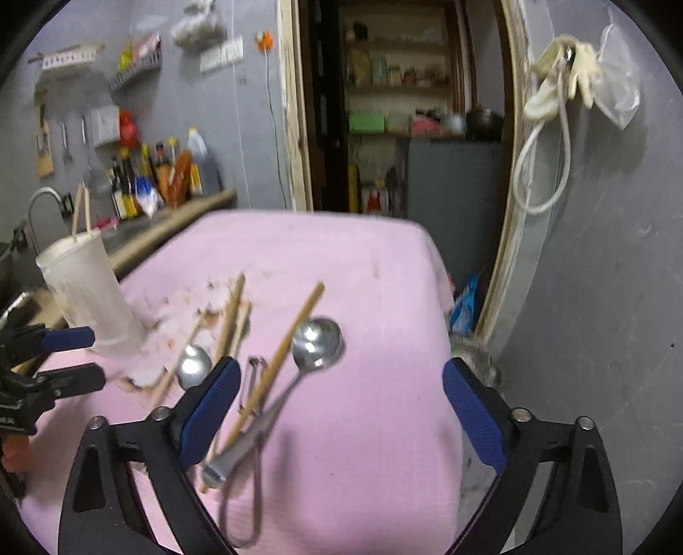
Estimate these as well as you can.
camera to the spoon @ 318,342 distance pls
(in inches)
7.7 in
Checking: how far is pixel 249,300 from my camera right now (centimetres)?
28.1 cm
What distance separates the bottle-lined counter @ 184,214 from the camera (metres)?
0.639 m
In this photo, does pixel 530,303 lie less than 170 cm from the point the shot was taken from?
yes
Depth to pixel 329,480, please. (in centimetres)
12.2 cm
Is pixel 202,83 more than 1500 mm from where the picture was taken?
no
